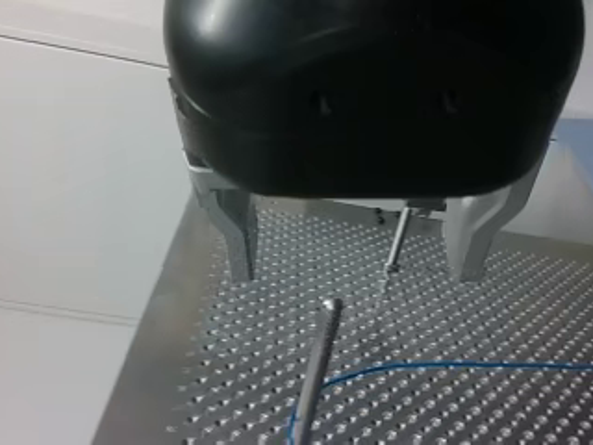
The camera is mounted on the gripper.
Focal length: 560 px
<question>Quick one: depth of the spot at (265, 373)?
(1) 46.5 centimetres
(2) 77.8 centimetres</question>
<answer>1</answer>
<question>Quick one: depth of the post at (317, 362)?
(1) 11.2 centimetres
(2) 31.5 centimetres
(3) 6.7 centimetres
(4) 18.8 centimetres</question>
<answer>2</answer>
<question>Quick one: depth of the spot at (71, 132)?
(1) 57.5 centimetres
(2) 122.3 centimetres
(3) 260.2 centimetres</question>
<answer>2</answer>
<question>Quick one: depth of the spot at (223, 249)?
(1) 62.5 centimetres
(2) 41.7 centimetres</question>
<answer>1</answer>
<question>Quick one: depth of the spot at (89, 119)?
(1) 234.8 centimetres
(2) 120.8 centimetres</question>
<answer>2</answer>
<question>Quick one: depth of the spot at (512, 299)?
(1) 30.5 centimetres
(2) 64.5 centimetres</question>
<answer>2</answer>
